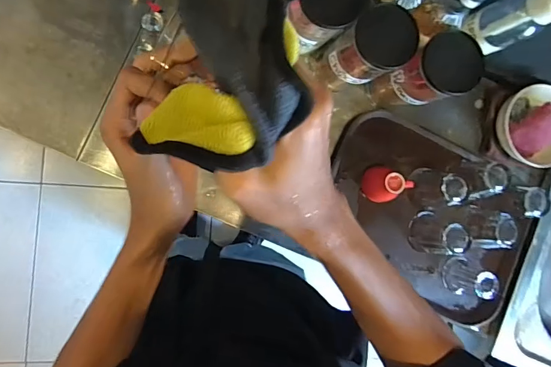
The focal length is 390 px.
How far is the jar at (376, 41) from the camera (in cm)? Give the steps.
Endpoints: (325, 75), (417, 29)
True size ≈ 16.3 cm
Size in pixels = √((417 − 325)² + (75 − 29)²) = 103 px
Distance = focal length × true size / size in pixels = 390 × 16.3 / 103 = 61.7 cm
